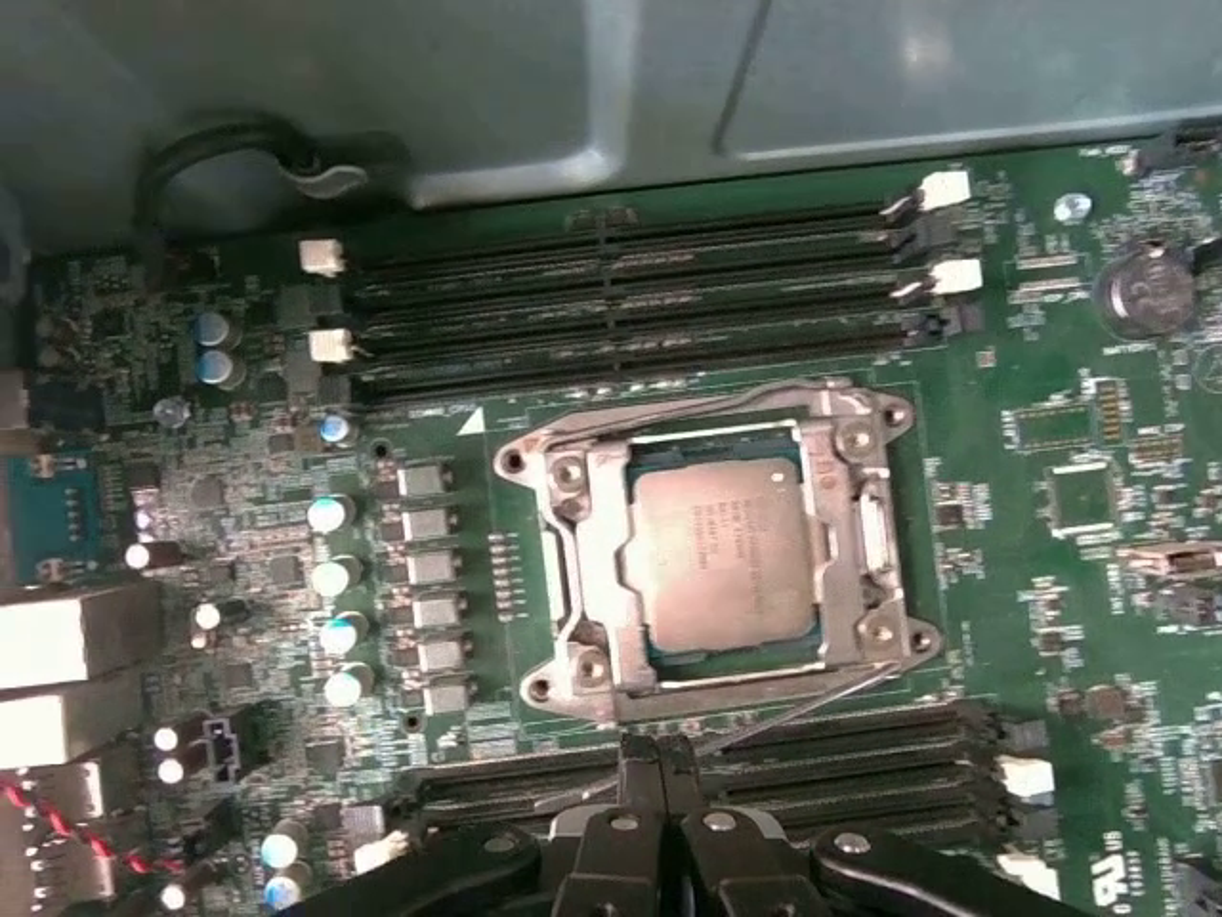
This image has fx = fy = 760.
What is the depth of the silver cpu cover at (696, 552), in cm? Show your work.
Real size ≈ 8.2 cm
Edge pixels: (553, 571), (894, 528)
Size in the image = √((894 − 553)² + (571 − 528)²) = 344 px
Distance = focal length × real size ÷ size in the image = 760 × 8.2 ÷ 344 = 18.1 cm
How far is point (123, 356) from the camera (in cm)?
18.4
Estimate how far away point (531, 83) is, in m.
0.14
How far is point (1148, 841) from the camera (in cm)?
18.6
